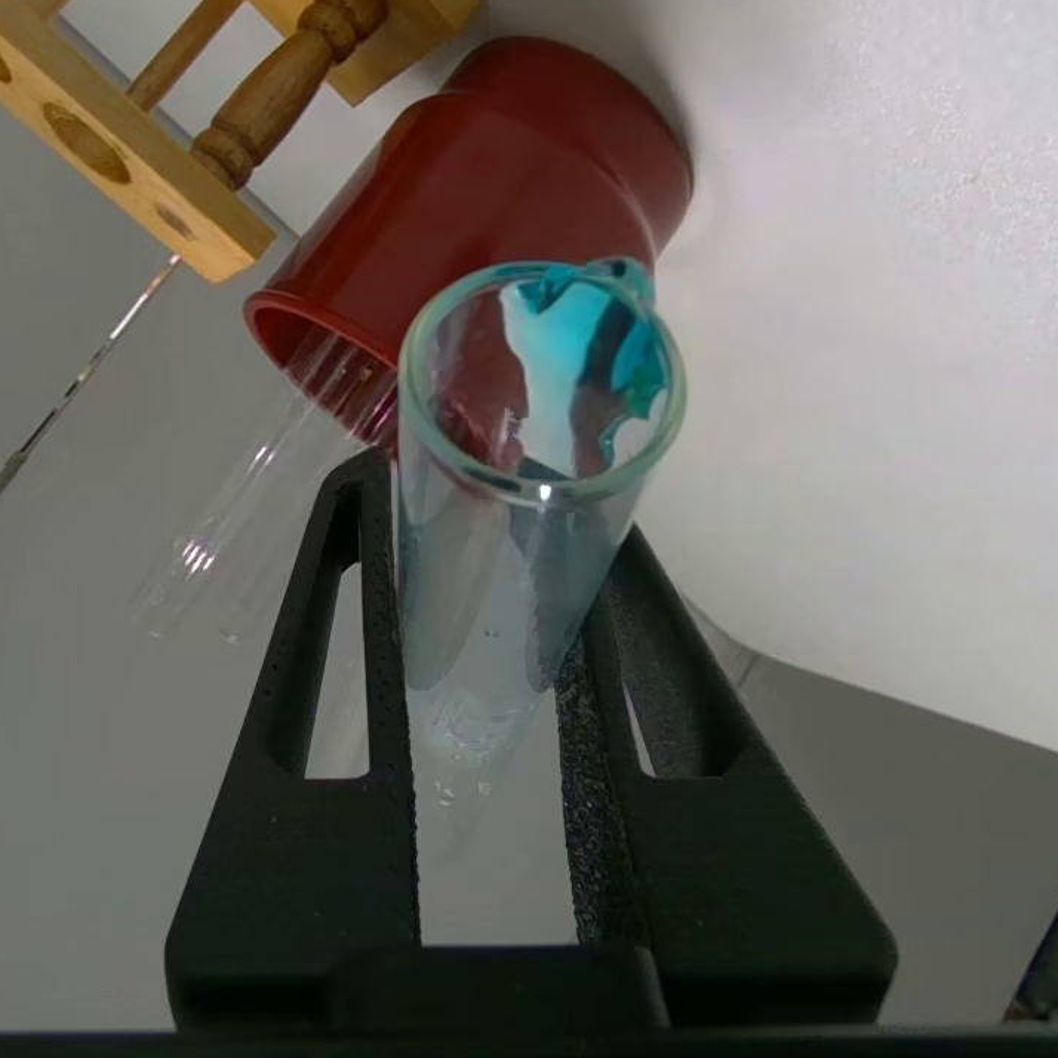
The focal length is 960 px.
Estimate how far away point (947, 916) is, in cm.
71.6
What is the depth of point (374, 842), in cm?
7.6
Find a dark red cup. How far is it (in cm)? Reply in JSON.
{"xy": [525, 171], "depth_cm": 20.8}
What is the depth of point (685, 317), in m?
0.29
